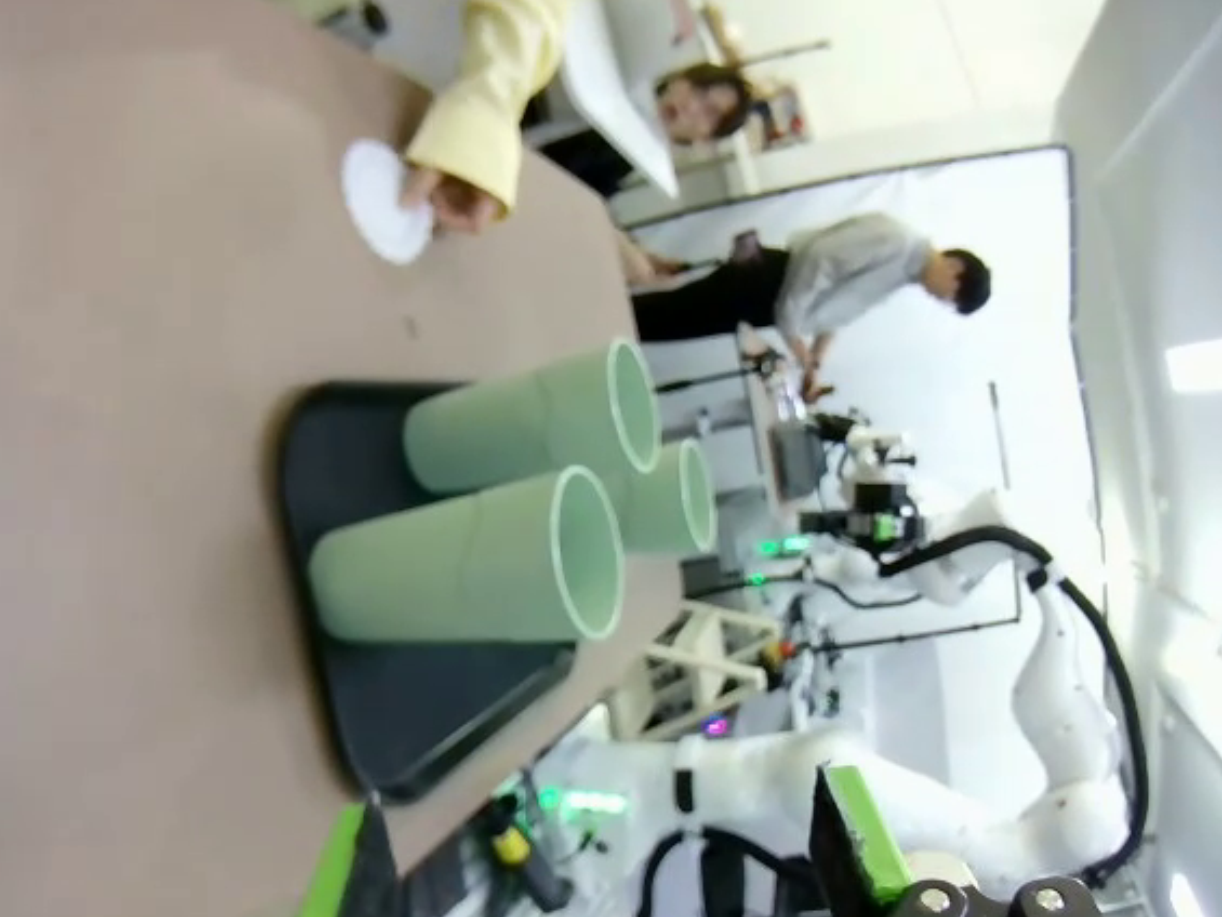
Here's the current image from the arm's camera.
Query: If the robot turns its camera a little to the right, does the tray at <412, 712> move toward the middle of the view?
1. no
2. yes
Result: 1.
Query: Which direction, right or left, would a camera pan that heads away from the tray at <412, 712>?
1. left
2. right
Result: 2.
